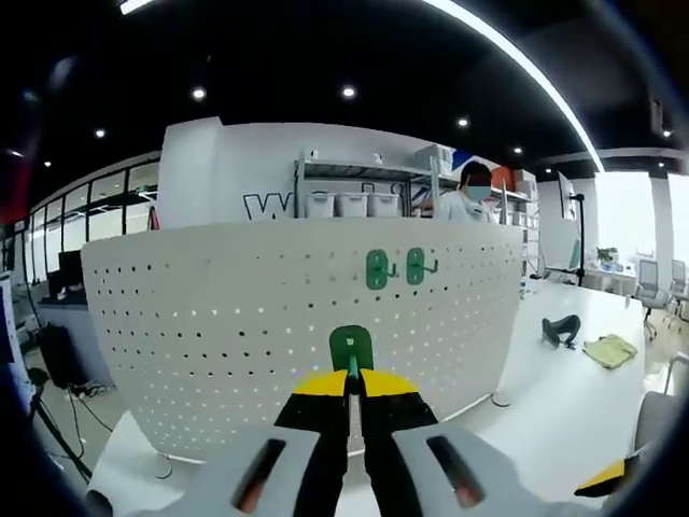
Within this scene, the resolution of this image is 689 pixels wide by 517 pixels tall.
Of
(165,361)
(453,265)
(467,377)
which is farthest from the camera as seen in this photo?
(467,377)

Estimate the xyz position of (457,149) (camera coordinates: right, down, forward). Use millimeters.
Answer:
(1889, -2014, 3318)

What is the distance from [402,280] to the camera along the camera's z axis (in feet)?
0.871

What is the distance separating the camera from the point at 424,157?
265.3cm

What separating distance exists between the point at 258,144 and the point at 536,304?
9.803 feet

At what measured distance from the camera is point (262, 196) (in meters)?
2.395

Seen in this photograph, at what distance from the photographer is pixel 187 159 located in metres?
1.861

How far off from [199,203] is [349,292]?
2.474 meters

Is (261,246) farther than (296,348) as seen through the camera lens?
No

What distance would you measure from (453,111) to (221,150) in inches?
122.67

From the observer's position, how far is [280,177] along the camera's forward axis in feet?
7.987

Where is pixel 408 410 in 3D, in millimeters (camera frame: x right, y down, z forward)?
(20, 51, 65)

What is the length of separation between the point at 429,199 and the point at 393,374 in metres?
3.046

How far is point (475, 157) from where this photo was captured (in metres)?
3.434

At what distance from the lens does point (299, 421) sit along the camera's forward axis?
61 millimetres

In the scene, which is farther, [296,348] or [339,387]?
[296,348]

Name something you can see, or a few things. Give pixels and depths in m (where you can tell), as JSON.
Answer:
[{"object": "green hook", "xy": [350, 349], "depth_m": 0.126}, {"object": "white pegboard", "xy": [216, 324], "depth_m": 0.206}, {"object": "yellow cloth", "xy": [610, 349]}, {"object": "person", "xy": [470, 196], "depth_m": 1.472}]

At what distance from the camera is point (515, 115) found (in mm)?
2158
